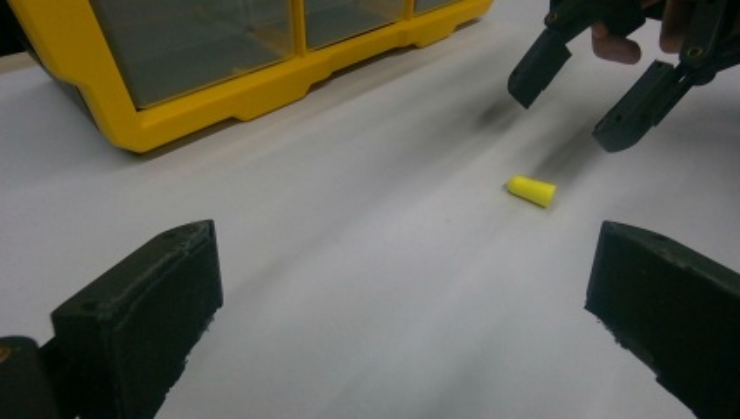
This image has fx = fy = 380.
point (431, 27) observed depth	349 millimeters
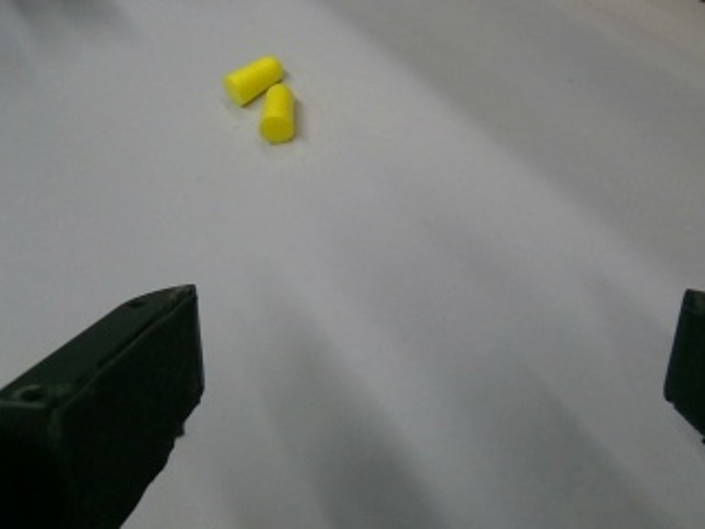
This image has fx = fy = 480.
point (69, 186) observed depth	189 millimeters
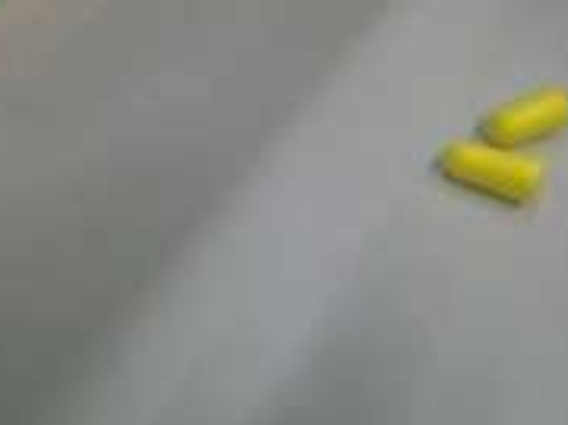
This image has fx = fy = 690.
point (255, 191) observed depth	187 millimeters
